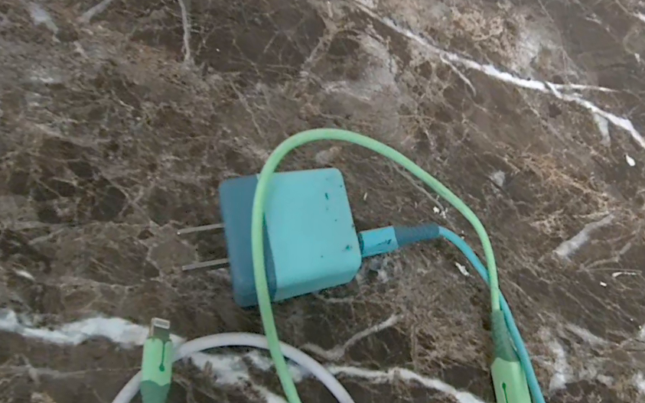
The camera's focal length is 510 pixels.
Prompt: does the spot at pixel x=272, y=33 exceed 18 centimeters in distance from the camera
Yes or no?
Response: yes

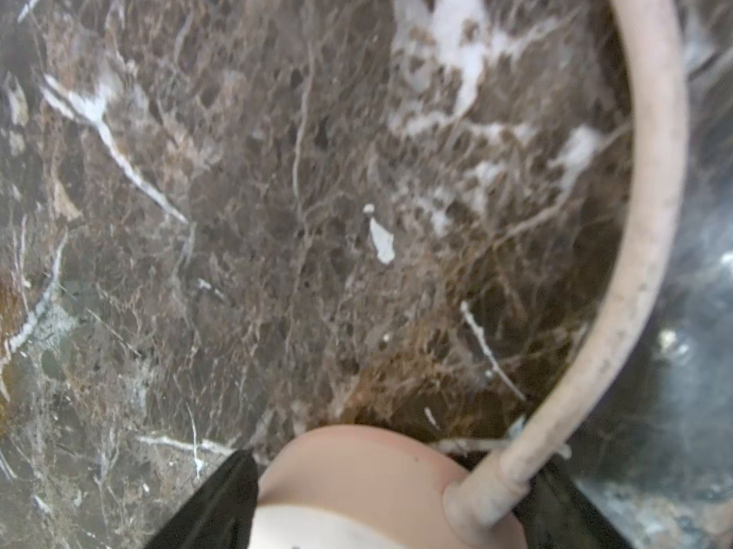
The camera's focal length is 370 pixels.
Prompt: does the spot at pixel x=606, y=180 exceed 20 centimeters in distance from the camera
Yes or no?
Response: no

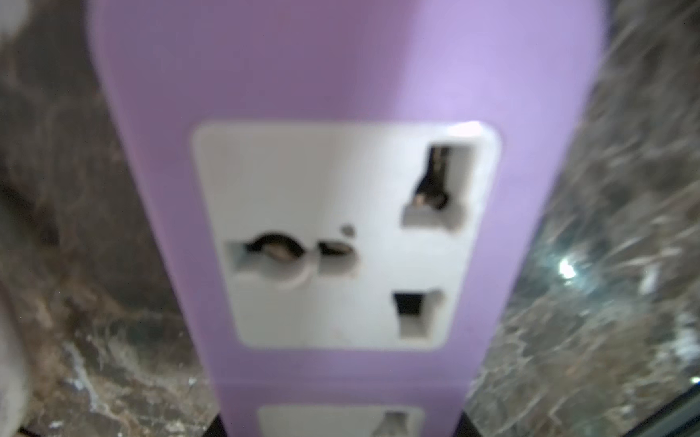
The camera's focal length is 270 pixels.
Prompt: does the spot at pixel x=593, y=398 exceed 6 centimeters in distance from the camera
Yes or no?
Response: yes

